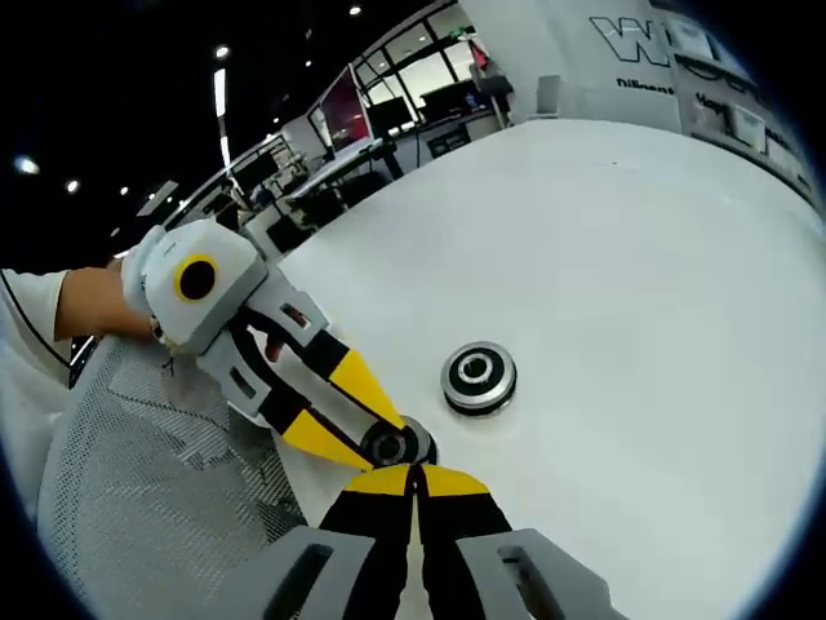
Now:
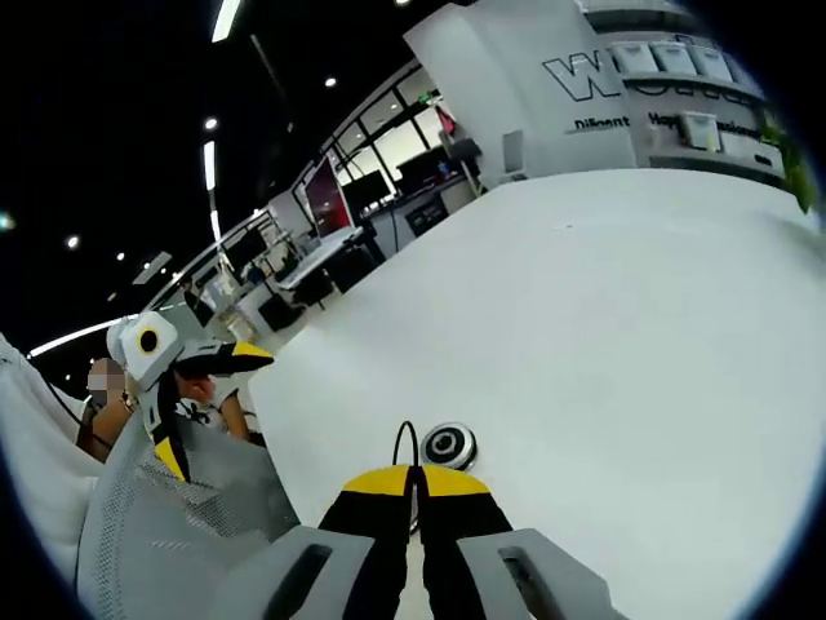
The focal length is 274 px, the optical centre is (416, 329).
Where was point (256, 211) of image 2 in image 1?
[268, 136]
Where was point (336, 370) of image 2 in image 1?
[339, 279]
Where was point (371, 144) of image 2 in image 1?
[395, 72]
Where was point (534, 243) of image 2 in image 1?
[575, 172]
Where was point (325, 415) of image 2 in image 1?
hidden
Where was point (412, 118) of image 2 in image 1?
[441, 50]
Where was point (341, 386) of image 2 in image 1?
[343, 297]
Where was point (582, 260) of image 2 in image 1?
[630, 196]
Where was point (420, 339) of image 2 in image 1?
[441, 248]
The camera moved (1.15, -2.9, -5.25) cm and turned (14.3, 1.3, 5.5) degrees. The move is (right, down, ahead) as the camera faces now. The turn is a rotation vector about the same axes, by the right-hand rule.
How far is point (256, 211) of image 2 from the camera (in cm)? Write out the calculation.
In image 1: (268, 136)
Lens distortion: too large to triangulate
Depth by eye: about 432.2 cm
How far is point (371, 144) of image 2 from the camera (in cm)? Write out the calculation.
In image 1: (395, 72)
Lens distortion: too large to triangulate
Depth by eye: about 323.9 cm
